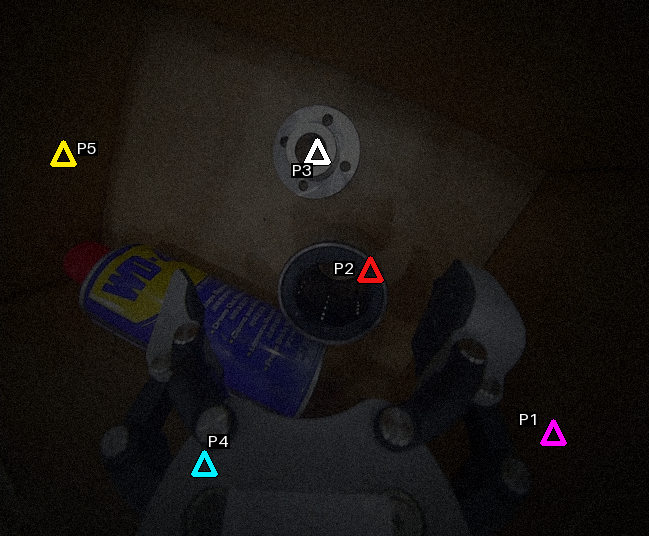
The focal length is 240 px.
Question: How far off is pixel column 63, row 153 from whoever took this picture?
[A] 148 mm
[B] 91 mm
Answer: A

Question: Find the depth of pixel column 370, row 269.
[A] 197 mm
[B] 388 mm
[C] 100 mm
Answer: C

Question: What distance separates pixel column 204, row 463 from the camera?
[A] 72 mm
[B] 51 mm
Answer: B

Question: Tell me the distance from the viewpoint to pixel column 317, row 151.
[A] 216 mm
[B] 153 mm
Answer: B

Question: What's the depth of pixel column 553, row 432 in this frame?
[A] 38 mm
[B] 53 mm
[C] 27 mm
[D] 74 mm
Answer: D

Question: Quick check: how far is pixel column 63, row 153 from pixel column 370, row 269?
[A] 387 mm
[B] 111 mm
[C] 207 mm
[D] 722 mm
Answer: C

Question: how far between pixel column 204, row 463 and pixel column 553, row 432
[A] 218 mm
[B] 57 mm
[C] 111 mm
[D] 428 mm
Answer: C

